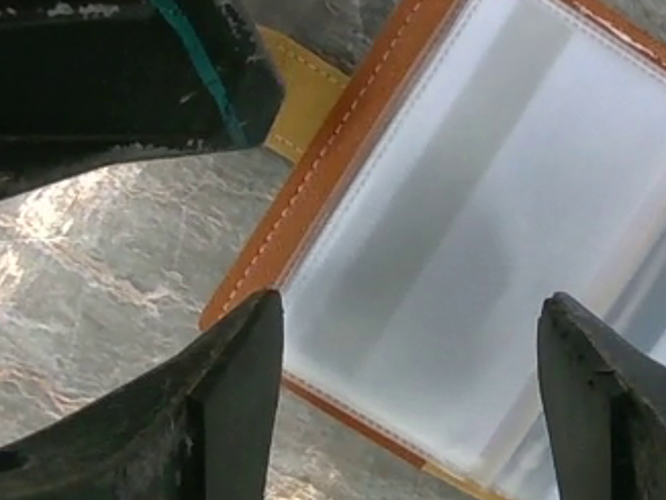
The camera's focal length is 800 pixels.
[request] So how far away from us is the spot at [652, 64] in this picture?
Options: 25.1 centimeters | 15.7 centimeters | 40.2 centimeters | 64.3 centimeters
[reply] 15.7 centimeters
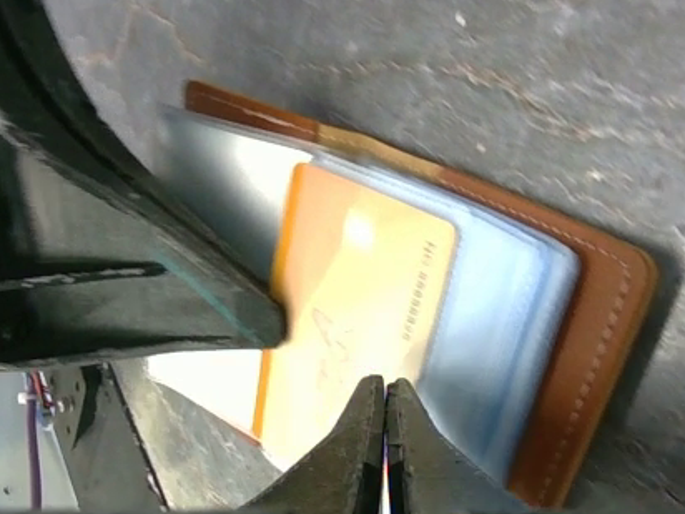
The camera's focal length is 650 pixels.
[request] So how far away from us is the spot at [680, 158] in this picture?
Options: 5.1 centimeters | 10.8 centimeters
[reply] 10.8 centimeters
